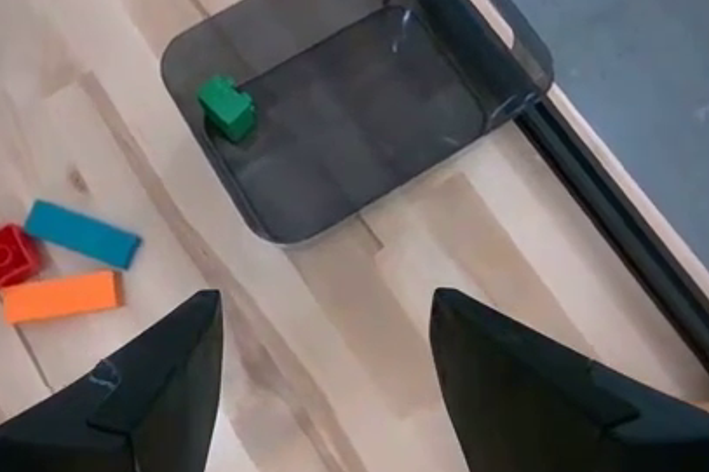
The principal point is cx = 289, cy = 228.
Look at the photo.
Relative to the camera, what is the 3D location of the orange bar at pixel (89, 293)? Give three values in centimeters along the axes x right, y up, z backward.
(-12.6, -4.4, -36.0)
